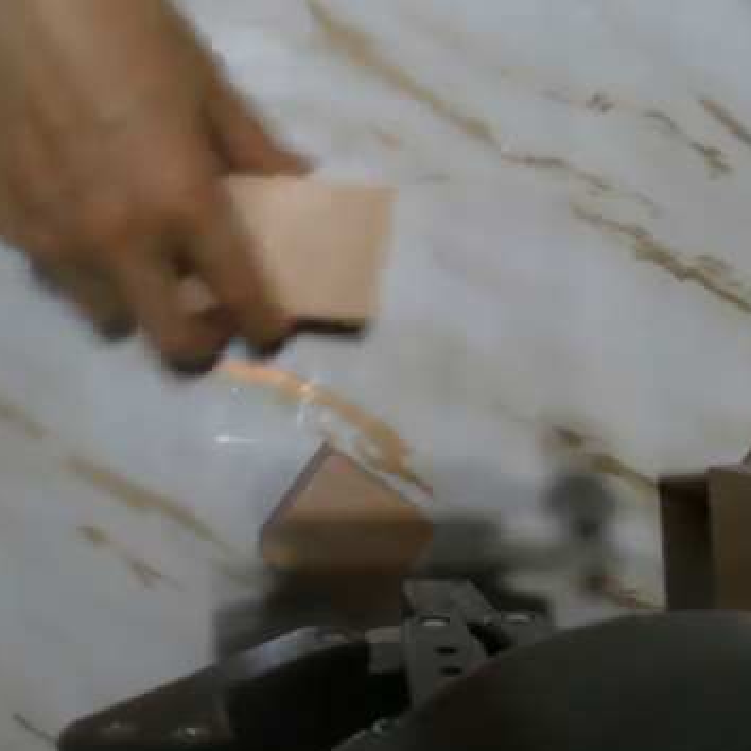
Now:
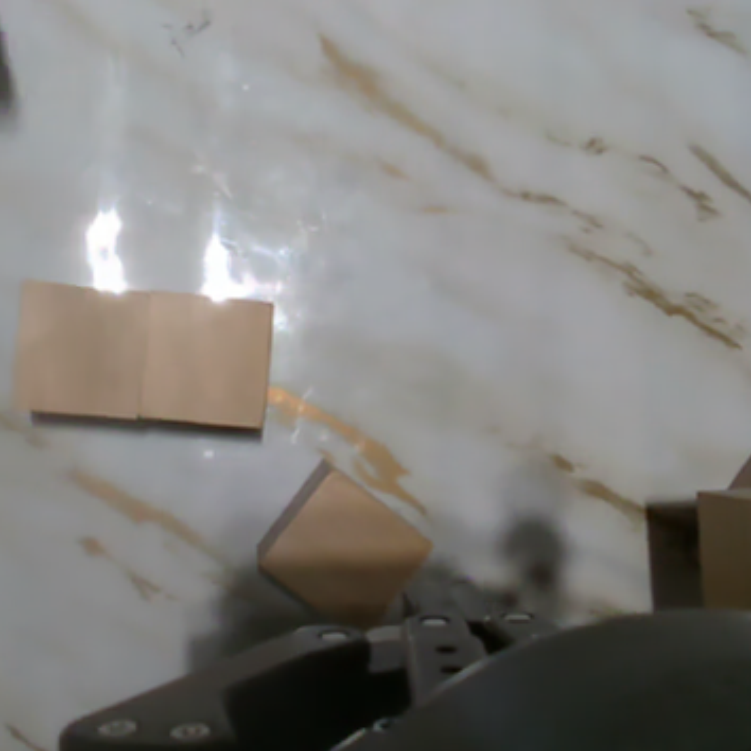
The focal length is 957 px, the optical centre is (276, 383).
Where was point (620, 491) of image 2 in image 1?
[632, 464]
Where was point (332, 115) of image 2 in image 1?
[323, 84]
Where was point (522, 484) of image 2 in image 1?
[531, 460]
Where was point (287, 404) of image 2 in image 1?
[288, 386]
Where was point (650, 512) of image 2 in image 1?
[662, 486]
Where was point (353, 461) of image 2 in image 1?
[355, 442]
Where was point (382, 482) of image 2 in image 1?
[386, 463]
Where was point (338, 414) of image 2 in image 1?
[339, 394]
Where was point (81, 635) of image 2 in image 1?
[86, 623]
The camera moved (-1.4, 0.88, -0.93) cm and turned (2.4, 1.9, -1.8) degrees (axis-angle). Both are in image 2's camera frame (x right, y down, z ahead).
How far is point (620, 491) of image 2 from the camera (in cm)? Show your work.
In image 1: (632, 464)
Lens distortion: small
Without the rotation = (632, 464) rotated by (-2.4, -1.9, 1.8) degrees = (595, 514)
Disparity in x = 595 - 620 = -25 px
Pixels from centre = 595 - 276 = 319 px
Depth = (focal length * move right - pixels from centre * move ahead) / disparity = (957 * (-1.4) - 319 * (-0.93)) / (-25) = (-1339.8 - (-296.67)) / (-25) = -1043.13 / (-25) = 41.7 cm
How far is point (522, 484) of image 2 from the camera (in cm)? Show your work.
In image 1: (531, 460)
Lens distortion: small
Without the rotation = (531, 460) rotated by (-2.4, -1.9, 1.8) degrees = (495, 507)
Disparity in x = 495 - 522 = -27 px
Pixels from centre = 495 - 276 = 219 px
Depth = (focal length * move right - pixels from centre * move ahead) / disparity = (957 * (-1.4) - 219 * (-0.93)) / (-27) = (-1339.8 - (-203.67)) / (-27) = -1136.13 / (-27) = 42.1 cm
